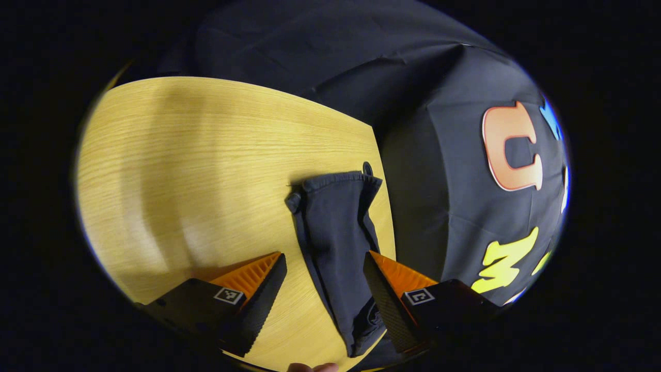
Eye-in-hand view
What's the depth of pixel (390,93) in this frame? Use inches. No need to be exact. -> 16 in.
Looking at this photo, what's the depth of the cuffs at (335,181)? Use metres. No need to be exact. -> 0.21 m.
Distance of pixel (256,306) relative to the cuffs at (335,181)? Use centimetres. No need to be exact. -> 17 cm.
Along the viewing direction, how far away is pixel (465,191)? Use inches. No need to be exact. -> 13 in.
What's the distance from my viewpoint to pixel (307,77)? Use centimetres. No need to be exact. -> 41 cm.
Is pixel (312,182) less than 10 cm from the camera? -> No.
